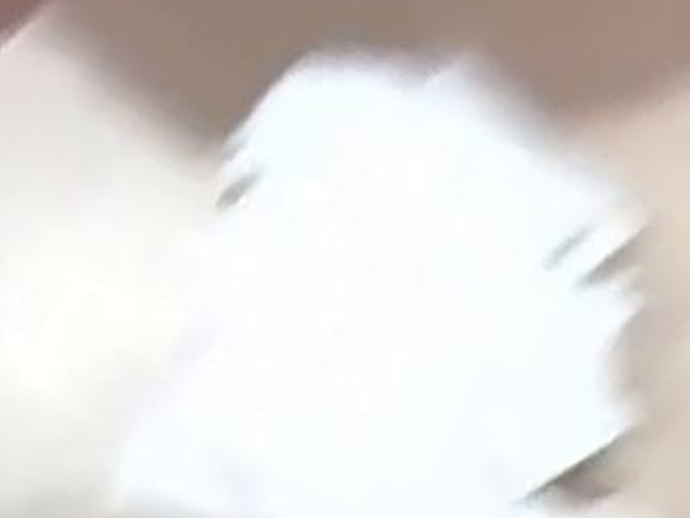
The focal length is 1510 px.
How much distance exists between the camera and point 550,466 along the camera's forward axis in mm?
510

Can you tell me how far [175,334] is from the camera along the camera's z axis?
524mm

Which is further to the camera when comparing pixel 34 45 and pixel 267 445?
pixel 34 45

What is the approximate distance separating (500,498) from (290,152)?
0.146 meters

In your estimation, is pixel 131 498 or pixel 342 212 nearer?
pixel 131 498

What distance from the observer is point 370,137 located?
0.557 meters

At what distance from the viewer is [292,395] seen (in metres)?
0.523

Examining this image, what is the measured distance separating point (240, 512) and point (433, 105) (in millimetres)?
172

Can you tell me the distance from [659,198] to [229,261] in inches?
6.16

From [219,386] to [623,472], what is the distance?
0.140 metres

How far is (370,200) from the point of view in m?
0.549

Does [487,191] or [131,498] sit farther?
[487,191]

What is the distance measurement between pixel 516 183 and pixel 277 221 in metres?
0.088

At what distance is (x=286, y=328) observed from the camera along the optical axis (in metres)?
0.531

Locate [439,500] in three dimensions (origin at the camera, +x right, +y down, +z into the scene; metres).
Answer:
(0.031, 0.080, 0.504)

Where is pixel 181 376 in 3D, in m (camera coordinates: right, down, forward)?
(-0.057, 0.041, 0.519)

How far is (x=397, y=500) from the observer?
1.656 ft

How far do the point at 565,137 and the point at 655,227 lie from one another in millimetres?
50

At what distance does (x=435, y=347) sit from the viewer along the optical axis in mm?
532

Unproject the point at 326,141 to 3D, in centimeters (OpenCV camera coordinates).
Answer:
(-0.7, -4.3, 55.4)

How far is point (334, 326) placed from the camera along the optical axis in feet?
1.749
